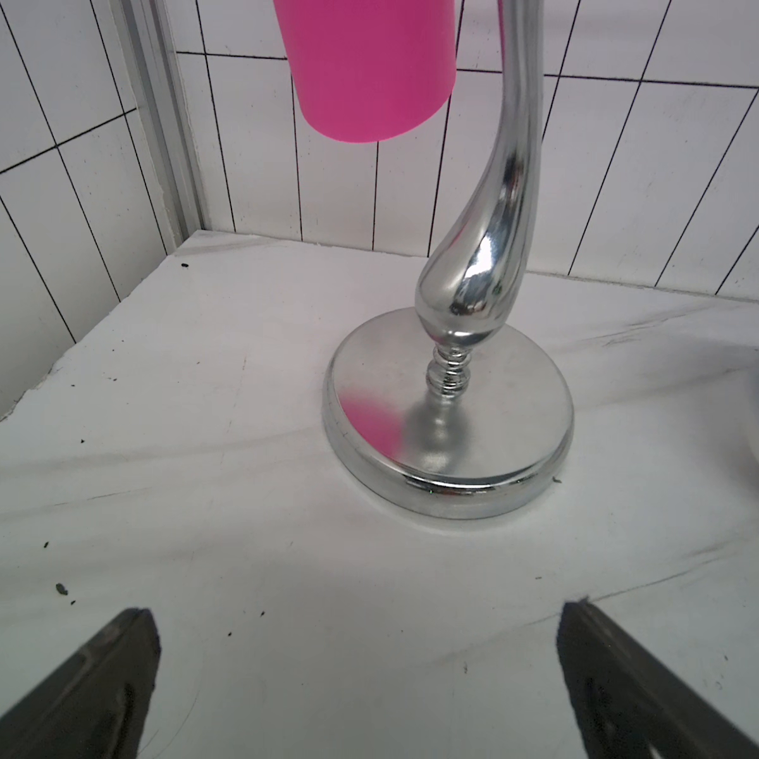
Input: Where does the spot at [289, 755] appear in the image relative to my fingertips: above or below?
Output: below
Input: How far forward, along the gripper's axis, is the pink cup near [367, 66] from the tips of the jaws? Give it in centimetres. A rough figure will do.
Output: 15
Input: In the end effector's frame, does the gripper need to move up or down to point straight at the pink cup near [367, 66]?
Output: up
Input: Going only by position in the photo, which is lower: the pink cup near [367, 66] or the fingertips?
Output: the fingertips
